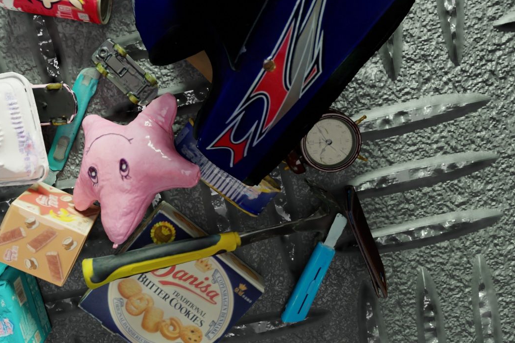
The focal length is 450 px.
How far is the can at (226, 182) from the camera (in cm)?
57.7
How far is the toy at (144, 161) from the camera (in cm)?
53.5
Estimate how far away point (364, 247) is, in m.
0.572
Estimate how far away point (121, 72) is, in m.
0.557
